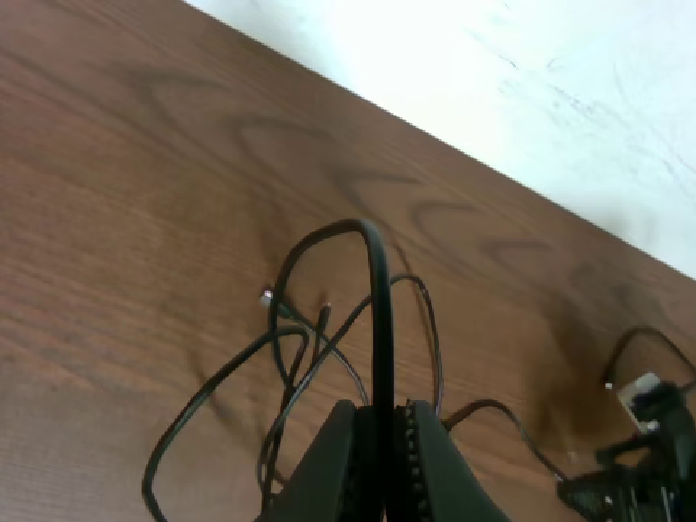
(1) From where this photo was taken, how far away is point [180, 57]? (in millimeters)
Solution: Roughly 446 millimeters
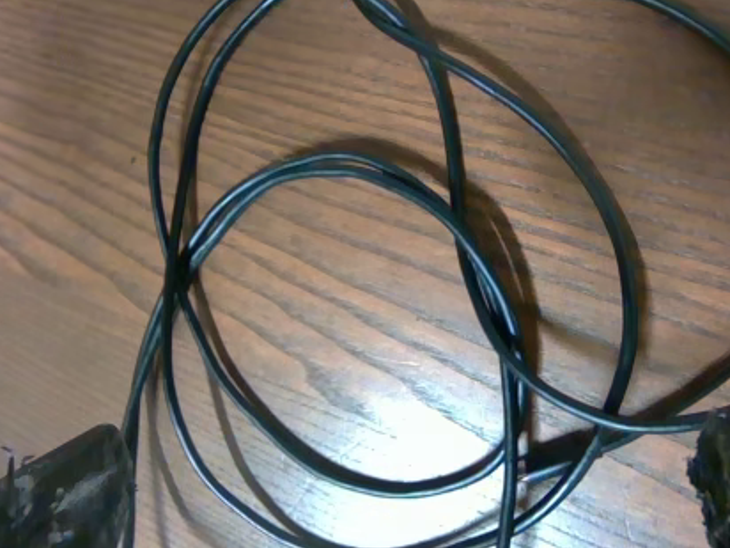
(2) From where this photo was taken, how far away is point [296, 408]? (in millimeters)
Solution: Roughly 235 millimeters
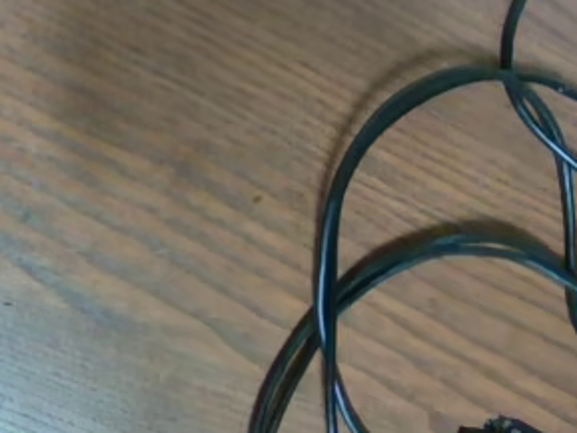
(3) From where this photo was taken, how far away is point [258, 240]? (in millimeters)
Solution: Roughly 277 millimeters
